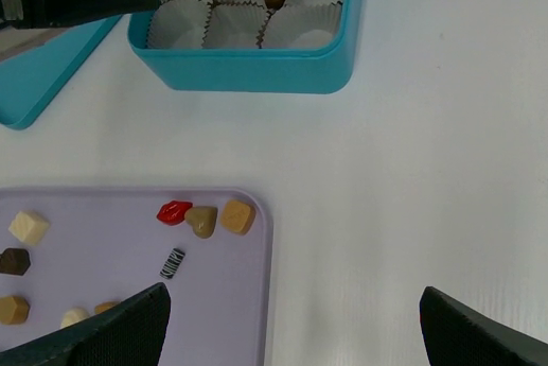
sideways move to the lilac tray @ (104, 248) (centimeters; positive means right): -18
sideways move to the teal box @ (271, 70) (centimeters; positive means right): -2
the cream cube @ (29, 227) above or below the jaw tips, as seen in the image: above
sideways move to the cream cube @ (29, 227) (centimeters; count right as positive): -25
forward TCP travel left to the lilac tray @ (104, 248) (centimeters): 16
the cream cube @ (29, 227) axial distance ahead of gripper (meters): 0.17
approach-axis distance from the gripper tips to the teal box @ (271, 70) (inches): 9
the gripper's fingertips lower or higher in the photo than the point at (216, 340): higher
